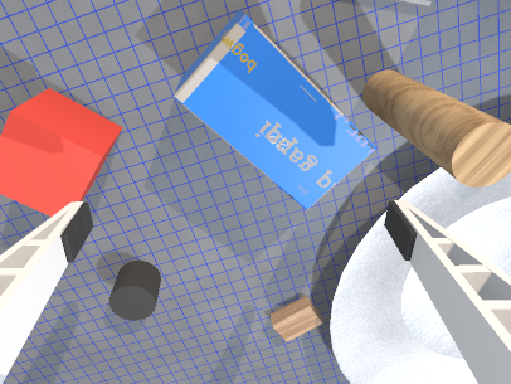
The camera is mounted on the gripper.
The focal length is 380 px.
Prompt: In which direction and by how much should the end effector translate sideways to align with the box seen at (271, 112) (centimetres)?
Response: Estimate: 1.3 centimetres right.

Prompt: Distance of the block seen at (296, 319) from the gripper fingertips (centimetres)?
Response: About 14.0 centimetres straight-line.

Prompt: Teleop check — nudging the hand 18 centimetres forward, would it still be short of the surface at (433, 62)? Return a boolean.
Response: false

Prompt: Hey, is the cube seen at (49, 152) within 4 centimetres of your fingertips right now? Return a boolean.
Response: false

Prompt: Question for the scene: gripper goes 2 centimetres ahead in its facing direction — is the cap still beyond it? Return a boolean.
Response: true

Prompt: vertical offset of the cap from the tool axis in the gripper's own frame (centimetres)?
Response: 8.1 centimetres down in the wrist view.

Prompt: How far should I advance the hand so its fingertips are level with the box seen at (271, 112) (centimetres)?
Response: The box seen at (271, 112): 3.5 centimetres.

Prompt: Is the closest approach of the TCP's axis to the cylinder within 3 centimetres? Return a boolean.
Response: false

